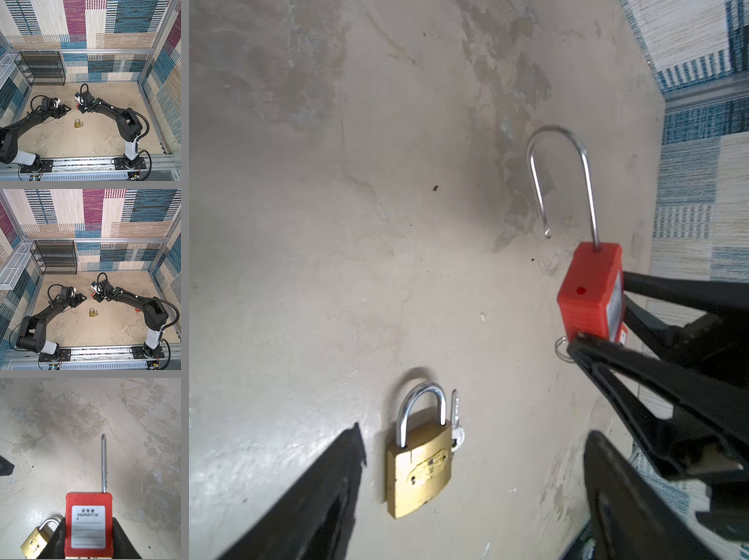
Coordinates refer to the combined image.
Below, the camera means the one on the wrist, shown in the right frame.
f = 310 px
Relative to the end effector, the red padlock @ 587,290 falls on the right.
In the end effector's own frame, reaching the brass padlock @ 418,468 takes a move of 0.03m left, 0.11m down and 0.06m forward.
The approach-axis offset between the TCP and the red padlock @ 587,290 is 0.06m.
